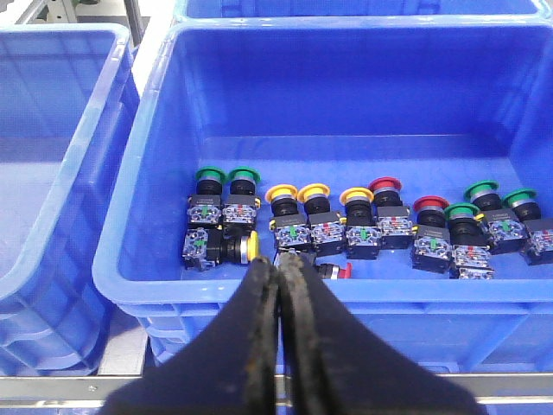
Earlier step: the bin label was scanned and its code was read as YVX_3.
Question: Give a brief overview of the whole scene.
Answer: A blue plastic bin holds a group of small dark parts with green, yellow or red round tops, gathered in its lower half. Other blue bins sit beside and around it. A dark, blurry gripper reaches in from the bottom of the view.

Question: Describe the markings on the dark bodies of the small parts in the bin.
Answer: Small white printed markings

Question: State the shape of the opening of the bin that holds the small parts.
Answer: The opening is roughly rectangular with rounded corners.

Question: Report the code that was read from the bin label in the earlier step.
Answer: YVX_3

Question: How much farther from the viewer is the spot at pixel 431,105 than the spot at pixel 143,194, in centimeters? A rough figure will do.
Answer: roughly 21 cm

